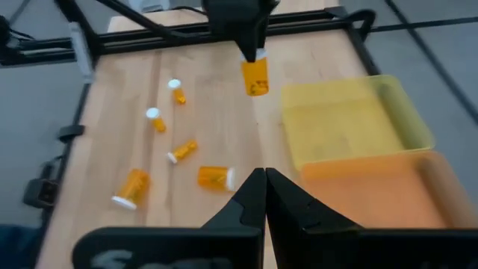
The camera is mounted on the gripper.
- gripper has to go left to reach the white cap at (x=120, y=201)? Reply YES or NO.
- YES.
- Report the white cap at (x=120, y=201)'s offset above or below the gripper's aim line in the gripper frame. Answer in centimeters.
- Down by 20.3 cm.
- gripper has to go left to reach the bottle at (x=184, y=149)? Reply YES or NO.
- YES.
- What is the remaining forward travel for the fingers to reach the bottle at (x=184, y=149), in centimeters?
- 36.8 cm.
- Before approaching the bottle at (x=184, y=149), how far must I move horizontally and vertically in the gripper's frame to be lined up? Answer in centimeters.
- Left by 12.7 cm; down by 15.0 cm.
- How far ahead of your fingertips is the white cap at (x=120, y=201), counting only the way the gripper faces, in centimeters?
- 26.1 cm.
